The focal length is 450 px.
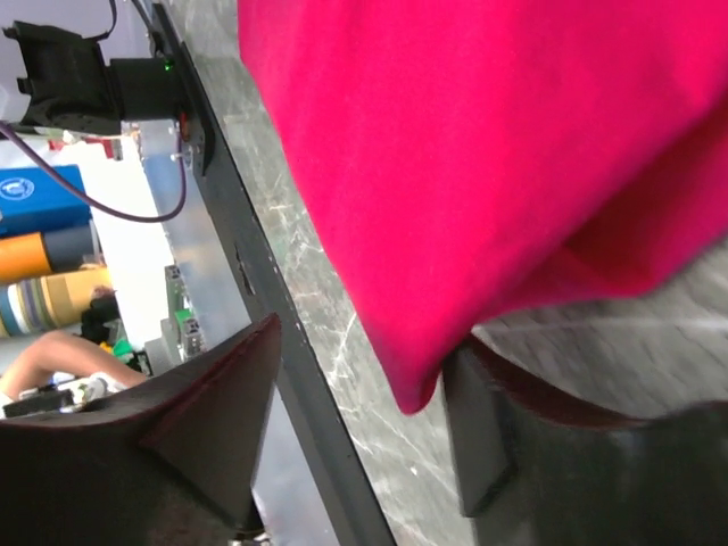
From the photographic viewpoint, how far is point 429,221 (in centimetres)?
12.8

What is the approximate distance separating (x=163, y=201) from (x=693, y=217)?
3.009 feet

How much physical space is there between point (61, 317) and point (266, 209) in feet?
8.415

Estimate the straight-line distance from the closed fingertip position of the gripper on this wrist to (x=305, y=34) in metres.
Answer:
0.116

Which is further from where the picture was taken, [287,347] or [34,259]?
[34,259]

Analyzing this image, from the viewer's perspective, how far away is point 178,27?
1.523 ft

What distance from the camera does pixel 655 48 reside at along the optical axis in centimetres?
8.3

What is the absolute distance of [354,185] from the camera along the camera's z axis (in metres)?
0.156

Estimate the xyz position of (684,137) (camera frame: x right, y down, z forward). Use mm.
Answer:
(64, -28, 91)

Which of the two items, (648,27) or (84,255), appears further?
(84,255)

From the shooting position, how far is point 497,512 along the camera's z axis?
0.079 metres

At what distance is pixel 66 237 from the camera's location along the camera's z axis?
7.947 feet

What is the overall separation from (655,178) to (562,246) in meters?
0.026

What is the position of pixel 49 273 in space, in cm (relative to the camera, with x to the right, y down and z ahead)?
(-176.6, 1.5, 241.3)

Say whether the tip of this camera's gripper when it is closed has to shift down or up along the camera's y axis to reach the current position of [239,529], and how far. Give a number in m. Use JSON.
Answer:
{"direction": "down", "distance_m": 0.046}

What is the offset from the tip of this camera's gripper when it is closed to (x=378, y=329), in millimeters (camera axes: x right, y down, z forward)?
(7, 1, 1)

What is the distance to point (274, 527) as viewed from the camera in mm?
681

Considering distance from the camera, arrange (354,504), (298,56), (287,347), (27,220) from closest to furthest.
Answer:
(298,56) < (354,504) < (287,347) < (27,220)

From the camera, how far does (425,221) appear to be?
5.08 inches

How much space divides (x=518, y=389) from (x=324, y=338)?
242 mm

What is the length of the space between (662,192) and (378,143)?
8.1 centimetres

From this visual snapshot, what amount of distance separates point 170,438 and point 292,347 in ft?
1.015

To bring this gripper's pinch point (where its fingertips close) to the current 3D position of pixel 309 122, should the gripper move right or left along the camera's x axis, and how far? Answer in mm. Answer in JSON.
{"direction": "left", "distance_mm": 20}

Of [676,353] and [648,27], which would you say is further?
[676,353]

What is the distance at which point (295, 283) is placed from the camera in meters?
0.343

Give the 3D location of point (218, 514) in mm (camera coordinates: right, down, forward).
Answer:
(-33, 51, 93)

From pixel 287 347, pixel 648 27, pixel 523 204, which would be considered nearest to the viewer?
pixel 648 27
